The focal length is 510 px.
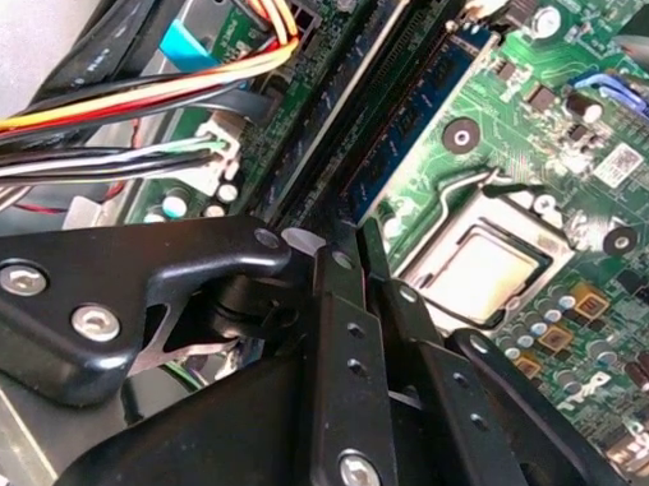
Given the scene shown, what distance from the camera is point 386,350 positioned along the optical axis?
111 millimetres

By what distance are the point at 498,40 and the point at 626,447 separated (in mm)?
203

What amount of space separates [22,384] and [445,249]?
0.469 feet

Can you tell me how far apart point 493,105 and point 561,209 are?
4.7cm

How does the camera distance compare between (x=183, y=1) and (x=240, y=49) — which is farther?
(x=240, y=49)

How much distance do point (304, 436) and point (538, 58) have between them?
0.449ft

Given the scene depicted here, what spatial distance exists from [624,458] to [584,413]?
0.107 ft

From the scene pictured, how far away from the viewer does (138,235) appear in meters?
0.092

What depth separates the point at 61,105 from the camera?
4.12 inches

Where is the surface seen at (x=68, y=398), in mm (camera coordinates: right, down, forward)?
(-35, 21, 66)

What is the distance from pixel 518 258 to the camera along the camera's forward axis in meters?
0.183

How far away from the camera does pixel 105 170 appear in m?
0.116

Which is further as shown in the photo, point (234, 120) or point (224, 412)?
point (234, 120)

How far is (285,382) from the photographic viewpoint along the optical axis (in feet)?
0.269

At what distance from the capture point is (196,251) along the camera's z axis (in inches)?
3.80

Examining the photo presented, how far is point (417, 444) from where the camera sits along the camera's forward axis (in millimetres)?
82

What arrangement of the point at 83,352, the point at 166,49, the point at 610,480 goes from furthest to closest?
the point at 166,49
the point at 610,480
the point at 83,352

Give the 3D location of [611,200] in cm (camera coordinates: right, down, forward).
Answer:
(10.0, -1.5, 17.9)

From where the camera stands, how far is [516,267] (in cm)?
18.5

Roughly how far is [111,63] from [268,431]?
80mm

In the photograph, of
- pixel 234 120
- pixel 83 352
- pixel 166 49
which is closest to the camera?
pixel 83 352

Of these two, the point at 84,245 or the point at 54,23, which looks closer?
the point at 84,245

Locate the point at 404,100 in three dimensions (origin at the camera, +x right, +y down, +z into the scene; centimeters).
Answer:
(2.3, -4.1, 14.9)
